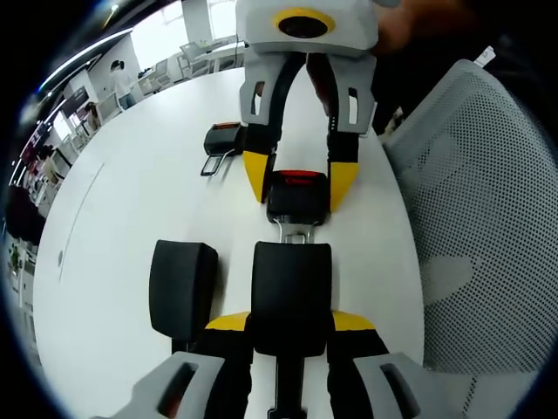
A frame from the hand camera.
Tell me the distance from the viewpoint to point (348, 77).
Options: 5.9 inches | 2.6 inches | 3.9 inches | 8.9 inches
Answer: 3.9 inches
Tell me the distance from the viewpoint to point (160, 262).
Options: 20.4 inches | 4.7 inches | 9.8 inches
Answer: 4.7 inches
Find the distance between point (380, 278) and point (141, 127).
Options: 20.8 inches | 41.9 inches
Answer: 20.8 inches
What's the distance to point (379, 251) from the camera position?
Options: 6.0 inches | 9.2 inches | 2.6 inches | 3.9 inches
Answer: 6.0 inches
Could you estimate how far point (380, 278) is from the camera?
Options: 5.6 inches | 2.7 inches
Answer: 5.6 inches
